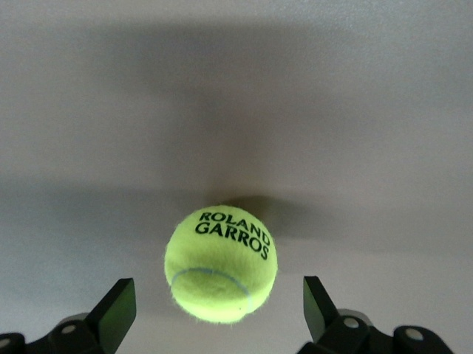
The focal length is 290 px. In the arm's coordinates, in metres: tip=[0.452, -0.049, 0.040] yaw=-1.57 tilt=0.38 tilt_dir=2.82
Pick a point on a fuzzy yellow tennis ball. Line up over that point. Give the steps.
Fuzzy yellow tennis ball: at (220, 259)
Going straight down, the gripper lands at: (219, 282)
Offset right in the picture ≈ 0.004 m
Offset up in the picture ≈ 0.025 m
Picture right, in the arm's axes = (cos(yaw), sin(yaw)) = (cos(-1.57), sin(-1.57)) = (0.001, -1.000)
Picture up, in the arm's axes = (-sin(yaw), cos(yaw)) = (1.000, 0.001)
Move = offset right × picture right + offset up × picture up = 0.004 × (0.001, -1.000) + 0.025 × (1.000, 0.001) = (0.025, -0.004) m
Target = tip + move = (0.452, -0.049) + (0.025, -0.004) = (0.477, -0.053) m
Length of the move = √(0.025² + (-0.004)²) = 0.025 m
Already lined up (within 0.02 m)? 0.025 ≥ 0.02, so no
